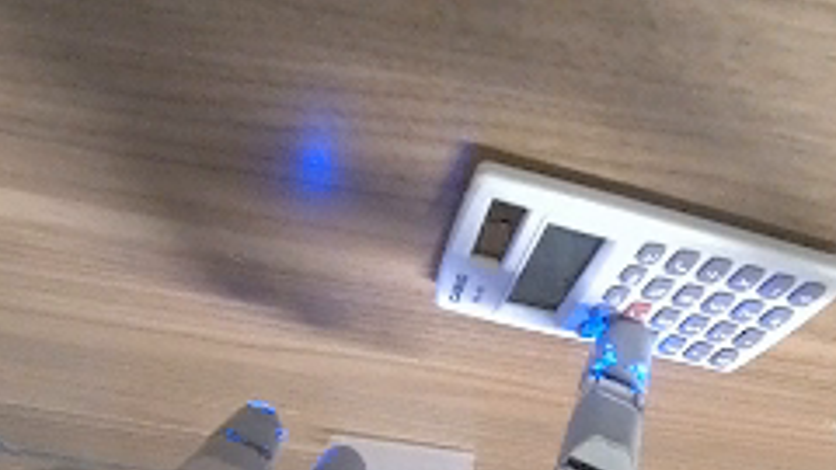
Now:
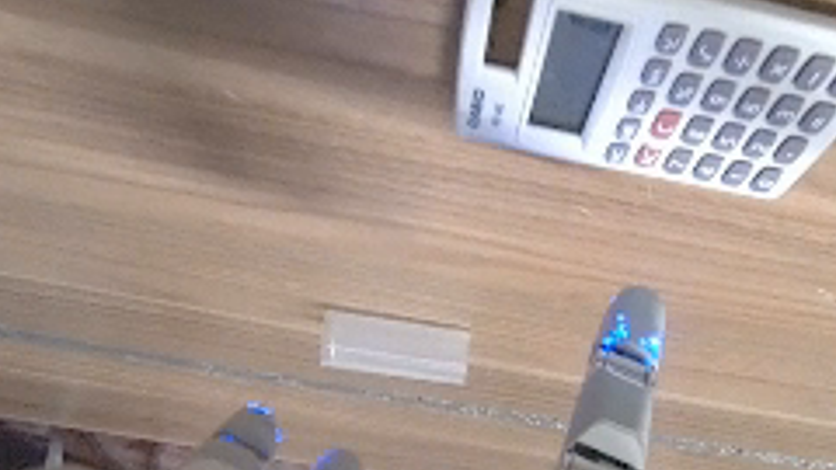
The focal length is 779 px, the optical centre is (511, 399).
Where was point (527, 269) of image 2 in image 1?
[530, 402]
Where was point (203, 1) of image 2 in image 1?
[206, 182]
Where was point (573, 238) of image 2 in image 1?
[574, 376]
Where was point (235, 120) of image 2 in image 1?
[237, 278]
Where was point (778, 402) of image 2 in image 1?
out of view
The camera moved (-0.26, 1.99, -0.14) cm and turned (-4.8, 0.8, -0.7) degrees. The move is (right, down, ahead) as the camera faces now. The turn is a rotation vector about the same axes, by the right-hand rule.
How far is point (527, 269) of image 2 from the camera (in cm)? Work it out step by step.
Same point in image 1: (530, 402)
Lens distortion: small, but non-square pixels can throw off triangulation
Depth ≈ 26.8 cm
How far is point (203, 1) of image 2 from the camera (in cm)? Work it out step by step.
Same point in image 1: (206, 182)
Lens distortion: small, but non-square pixels can throw off triangulation
Depth ≈ 16.7 cm
